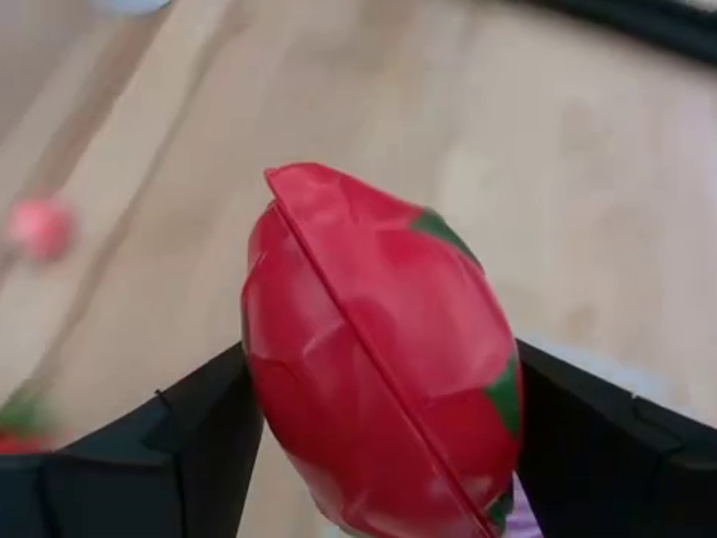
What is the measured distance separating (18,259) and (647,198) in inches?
17.94

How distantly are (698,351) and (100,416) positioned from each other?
0.387 m

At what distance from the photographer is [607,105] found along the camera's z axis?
0.448m

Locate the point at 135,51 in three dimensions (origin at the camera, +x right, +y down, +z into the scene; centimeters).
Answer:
(-16.5, -16.1, 34.6)

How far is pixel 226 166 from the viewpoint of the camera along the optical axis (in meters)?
0.322

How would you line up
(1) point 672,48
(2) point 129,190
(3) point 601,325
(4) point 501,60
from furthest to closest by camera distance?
(1) point 672,48 > (4) point 501,60 > (3) point 601,325 > (2) point 129,190

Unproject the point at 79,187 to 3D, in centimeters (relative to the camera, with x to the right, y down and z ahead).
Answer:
(-17.4, -5.1, 29.0)

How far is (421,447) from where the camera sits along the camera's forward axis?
0.226ft

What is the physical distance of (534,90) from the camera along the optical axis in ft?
1.418

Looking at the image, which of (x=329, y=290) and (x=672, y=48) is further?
(x=672, y=48)

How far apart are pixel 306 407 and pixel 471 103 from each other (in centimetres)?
38.1

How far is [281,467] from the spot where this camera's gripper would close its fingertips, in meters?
0.172

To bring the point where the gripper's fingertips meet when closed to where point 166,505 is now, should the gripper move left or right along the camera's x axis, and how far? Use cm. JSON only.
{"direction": "left", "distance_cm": 2.6}

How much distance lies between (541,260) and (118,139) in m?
0.303

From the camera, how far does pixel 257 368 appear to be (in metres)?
0.079

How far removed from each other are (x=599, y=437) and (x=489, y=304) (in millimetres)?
24

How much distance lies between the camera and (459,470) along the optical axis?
71mm

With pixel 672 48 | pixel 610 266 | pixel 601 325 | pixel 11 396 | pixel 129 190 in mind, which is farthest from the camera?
pixel 672 48

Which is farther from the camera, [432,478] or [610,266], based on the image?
[610,266]

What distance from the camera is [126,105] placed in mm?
324

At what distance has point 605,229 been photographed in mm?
380

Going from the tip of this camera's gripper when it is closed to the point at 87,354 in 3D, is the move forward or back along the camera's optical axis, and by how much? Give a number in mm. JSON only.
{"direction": "forward", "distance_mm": 141}

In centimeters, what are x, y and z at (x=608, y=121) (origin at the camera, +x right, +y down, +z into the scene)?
(22.0, -13.0, 43.8)

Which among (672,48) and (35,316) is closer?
(35,316)

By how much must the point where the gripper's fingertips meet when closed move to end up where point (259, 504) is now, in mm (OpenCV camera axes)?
(-54, 101, 132)

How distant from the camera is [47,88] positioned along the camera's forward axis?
31.4 cm
